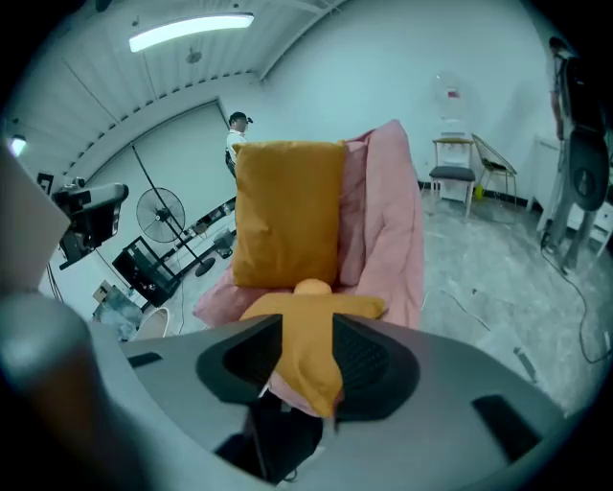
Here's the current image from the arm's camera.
The range from the camera to the point at x=269, y=147 is 36.8 centimeters.
The point at x=269, y=147 and the point at x=336, y=181 are 22.6 centimeters apart.
Seen from the camera, the point at x=261, y=121 lies at a depth of 225.1 centimeters.
The distance between the lens and the point at x=360, y=264 is 43.4 centimeters.
distance from the point at x=360, y=264 to the point at x=374, y=114 is roughly 202.4 centimeters
Between the point at x=387, y=281 and the point at x=374, y=114, the nearer to the camera turns out to be the point at x=387, y=281.
The camera sees the point at x=378, y=192 at a depth of 34.2 centimeters.
